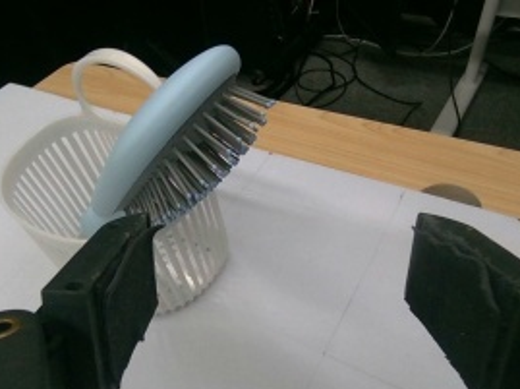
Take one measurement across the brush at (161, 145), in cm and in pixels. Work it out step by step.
Real span ≈ 3.8 cm
Endpoints: (134, 118), (208, 192)
Span in pixels = sqrt((208 - 134)^2 + (192 - 118)^2) = 105 px
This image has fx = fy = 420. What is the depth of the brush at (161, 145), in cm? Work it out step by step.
Depth = focal length * real span / span in pixels = 420 * 3.8 / 105 = 15.2 cm
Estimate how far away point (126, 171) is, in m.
0.158
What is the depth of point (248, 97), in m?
0.162
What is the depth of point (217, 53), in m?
0.151
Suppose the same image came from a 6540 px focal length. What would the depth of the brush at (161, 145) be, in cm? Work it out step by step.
Depth = focal length * real span / span in pixels = 6540 * 3.8 / 105 = 236.7 cm
